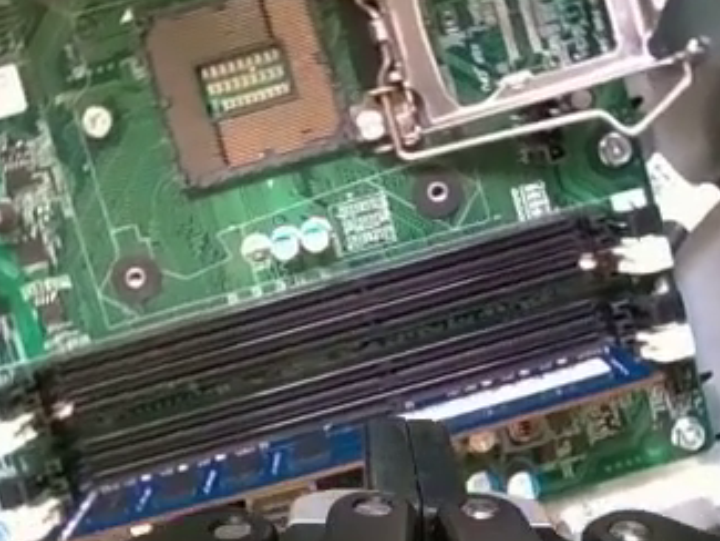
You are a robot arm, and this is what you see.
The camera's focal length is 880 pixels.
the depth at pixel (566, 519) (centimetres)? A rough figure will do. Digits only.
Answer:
23
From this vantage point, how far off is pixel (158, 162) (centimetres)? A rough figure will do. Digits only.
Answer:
20
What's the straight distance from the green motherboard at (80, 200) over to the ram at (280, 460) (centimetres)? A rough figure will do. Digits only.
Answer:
8
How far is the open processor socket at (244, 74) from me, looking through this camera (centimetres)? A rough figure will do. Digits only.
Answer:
20
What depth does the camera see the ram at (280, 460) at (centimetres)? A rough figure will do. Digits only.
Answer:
20
